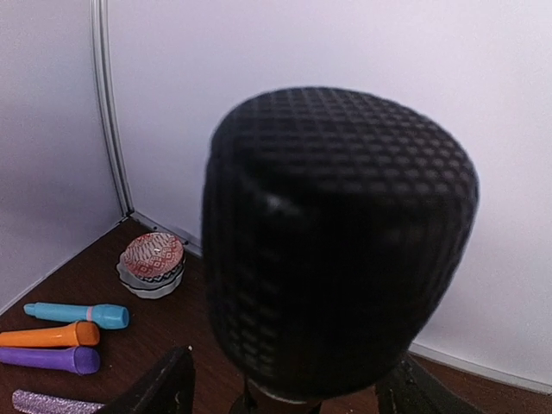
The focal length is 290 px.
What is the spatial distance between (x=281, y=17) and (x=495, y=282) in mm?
483

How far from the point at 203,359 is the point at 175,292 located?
0.152 metres

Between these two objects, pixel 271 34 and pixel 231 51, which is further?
pixel 231 51

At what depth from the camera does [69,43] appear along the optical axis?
419mm

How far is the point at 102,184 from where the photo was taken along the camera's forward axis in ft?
2.070

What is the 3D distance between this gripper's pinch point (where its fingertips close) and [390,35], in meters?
0.334

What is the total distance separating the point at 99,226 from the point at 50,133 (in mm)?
283

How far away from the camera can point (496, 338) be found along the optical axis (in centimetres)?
38.6

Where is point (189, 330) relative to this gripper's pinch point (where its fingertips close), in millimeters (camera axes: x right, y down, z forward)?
(-159, 163, 367)

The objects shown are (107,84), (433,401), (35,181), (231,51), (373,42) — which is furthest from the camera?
(107,84)

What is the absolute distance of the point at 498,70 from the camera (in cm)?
23.7

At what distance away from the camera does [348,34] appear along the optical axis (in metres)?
0.301

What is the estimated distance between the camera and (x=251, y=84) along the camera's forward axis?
1.298 feet

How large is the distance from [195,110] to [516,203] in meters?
0.504

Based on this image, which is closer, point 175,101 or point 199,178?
point 175,101

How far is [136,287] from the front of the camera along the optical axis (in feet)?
1.542

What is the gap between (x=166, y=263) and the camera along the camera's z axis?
0.501 meters

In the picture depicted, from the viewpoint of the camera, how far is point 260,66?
37.5cm

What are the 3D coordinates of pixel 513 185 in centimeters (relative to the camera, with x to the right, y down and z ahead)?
(29.0, -2.5, 28.3)

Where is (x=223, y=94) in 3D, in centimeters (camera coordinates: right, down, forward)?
(-8.7, -17.1, 42.5)

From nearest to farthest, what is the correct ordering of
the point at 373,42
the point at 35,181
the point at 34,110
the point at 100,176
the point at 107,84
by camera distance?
1. the point at 373,42
2. the point at 34,110
3. the point at 35,181
4. the point at 107,84
5. the point at 100,176

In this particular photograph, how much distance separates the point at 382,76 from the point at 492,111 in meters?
0.138

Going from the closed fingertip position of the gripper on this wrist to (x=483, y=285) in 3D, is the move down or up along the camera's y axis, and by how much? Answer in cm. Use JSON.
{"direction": "down", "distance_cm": 6.8}

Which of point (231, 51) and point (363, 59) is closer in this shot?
point (363, 59)

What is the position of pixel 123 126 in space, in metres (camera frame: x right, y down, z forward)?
(-0.354, -0.178, 0.582)

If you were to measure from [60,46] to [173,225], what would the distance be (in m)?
0.479

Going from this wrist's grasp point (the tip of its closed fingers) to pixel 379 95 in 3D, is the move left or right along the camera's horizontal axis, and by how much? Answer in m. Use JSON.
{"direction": "right", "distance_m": 0.117}
